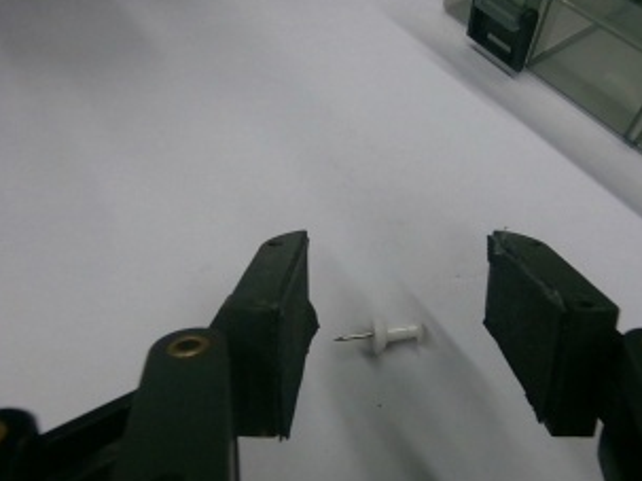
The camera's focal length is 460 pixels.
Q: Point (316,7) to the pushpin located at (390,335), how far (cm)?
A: approx. 15.0 centimetres
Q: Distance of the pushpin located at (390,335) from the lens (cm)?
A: approx. 11.9 centimetres
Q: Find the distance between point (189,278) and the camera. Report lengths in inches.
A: approx. 5.4 inches
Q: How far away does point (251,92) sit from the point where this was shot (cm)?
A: approx. 17.5 centimetres
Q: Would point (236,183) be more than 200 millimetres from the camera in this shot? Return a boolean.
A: false
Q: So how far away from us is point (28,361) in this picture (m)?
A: approx. 0.130 metres
